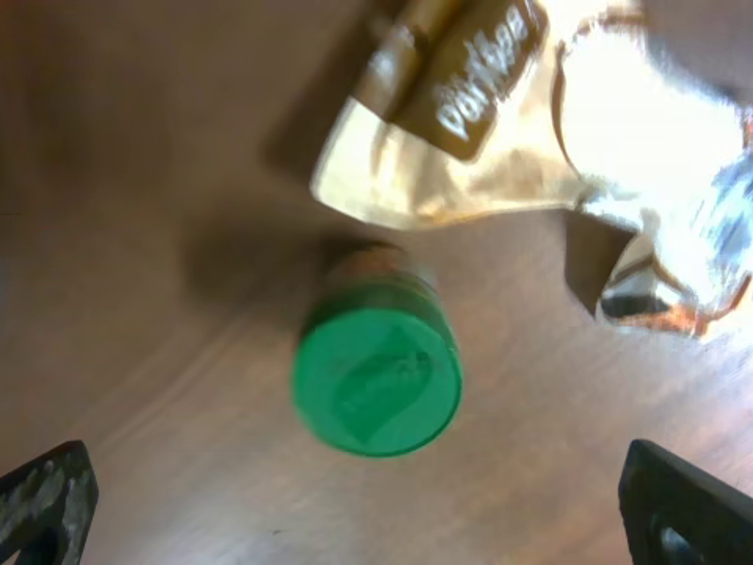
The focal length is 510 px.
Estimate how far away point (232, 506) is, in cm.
32.2
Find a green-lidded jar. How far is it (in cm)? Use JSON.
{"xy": [377, 375], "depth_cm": 18.9}
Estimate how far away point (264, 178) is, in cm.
25.0
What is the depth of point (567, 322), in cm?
27.0
